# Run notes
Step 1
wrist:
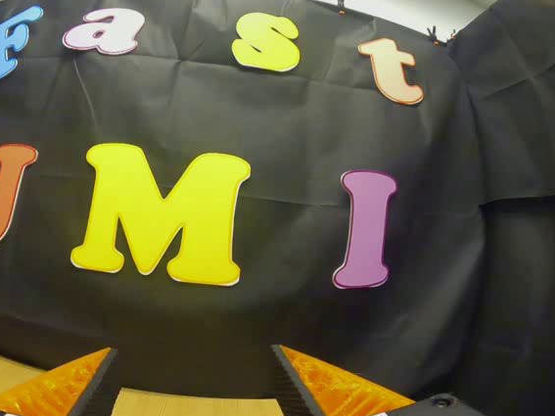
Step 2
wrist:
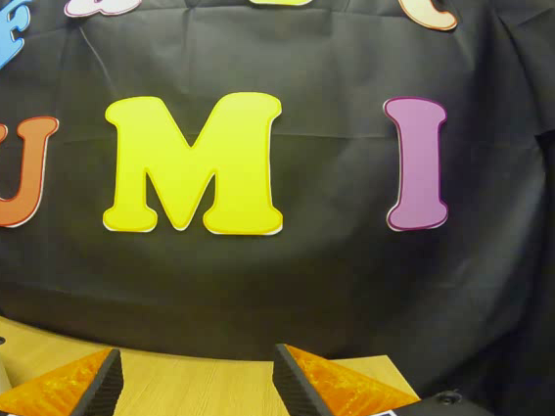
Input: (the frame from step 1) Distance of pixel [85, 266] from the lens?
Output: 22.4 inches.
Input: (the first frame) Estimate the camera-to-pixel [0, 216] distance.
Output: 20.7 inches.
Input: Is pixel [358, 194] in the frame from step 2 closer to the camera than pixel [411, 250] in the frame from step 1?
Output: Yes.
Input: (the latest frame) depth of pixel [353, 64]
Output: 24.7 inches.
